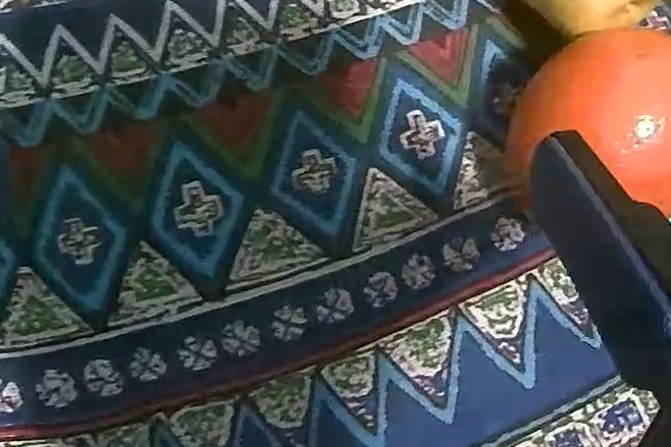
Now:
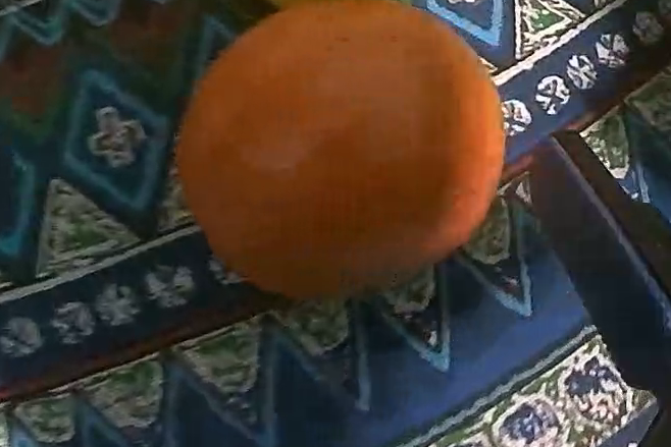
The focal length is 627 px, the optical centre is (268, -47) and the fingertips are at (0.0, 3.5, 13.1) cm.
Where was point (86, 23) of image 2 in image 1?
[395, 43]
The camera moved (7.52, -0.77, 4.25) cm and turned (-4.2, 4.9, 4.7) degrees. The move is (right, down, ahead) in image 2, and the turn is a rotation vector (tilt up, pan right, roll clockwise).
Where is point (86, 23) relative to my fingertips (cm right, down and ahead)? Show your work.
Same point in image 1: (395, 43)
Lens distortion: small
Corrected for the turn = (395, 43) rotated by (4.2, -4.9, -4.7) degrees = (344, -13)
Parallax in x = 344 - 86 = 258 px
Pixels from centre = 344 - 268 = 76 px
Depth = (focal length * move right - pixels from centre * move ahead) / parallax = (627 * 7.52 - 76 * 4.25) / 258 = (4715.04 - 323) / 258 = 4392.04 / 258 = 17.0 cm
Right of the camera ≈ -5.2 cm
Down from the camera ≈ 2.0 cm
From the fingertips = (right, down, depth) - fingertips = (-5.2, 2.0, 17.0) - (0.0, 3.5, 13.1) = (-5.2, -1.5, 3.9) cm
Between the fingers? no
